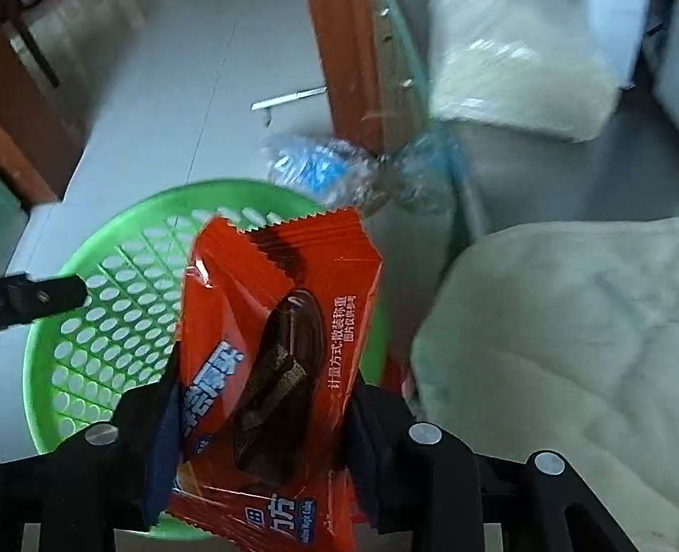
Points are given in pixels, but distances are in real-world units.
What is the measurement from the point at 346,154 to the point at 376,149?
11.9 centimetres

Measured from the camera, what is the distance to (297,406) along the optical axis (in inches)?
3.65

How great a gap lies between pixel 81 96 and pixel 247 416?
233.6cm

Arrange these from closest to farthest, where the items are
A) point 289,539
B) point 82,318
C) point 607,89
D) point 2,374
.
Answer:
point 289,539 < point 607,89 < point 82,318 < point 2,374

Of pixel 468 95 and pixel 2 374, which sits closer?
pixel 468 95

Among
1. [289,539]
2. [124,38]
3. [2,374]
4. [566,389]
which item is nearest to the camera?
[289,539]

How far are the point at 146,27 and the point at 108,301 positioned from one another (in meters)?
2.585

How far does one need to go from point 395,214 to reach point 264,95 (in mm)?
790

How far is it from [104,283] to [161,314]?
3.29 inches

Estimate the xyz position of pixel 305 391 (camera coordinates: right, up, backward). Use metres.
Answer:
(-0.007, -0.025, -0.093)

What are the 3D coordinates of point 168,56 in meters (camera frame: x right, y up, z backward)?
(-0.837, 1.124, -1.870)

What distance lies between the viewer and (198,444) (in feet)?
0.307

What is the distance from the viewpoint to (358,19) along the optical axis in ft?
2.929

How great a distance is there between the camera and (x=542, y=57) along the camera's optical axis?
206mm

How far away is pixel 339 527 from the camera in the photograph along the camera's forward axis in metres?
0.092

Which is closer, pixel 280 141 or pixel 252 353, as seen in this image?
pixel 252 353

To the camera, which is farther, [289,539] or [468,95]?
[468,95]

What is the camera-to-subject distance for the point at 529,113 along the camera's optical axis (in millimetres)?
237

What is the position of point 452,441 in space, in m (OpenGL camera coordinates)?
(0.023, -0.032, -0.079)

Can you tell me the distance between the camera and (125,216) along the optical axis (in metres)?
0.326

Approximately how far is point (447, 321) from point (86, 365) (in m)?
0.293

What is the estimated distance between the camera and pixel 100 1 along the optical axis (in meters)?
2.738

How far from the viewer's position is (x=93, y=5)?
2.707 meters
